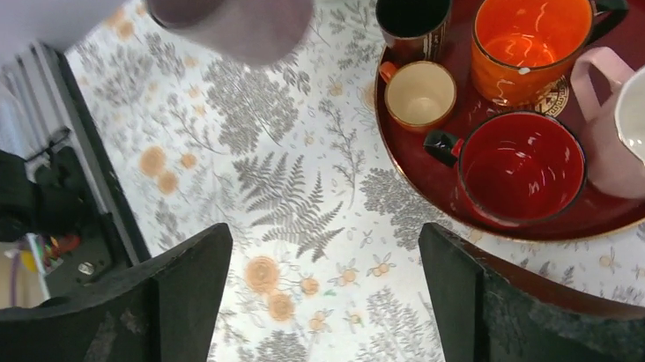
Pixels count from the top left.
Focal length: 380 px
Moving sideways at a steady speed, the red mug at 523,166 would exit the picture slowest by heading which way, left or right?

Left.

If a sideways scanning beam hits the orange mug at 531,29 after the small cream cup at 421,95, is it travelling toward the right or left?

Right.

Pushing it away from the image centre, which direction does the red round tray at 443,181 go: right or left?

Right.

